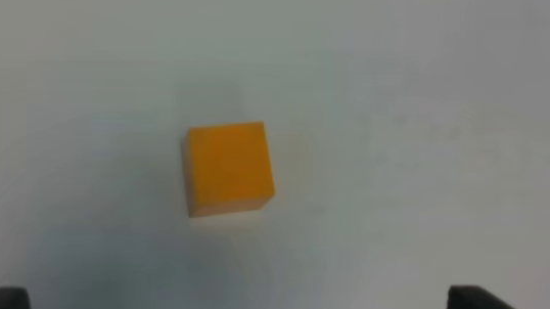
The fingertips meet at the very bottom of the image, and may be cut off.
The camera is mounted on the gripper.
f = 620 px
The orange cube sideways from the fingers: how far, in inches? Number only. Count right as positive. -0.1
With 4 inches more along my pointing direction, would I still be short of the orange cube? Yes
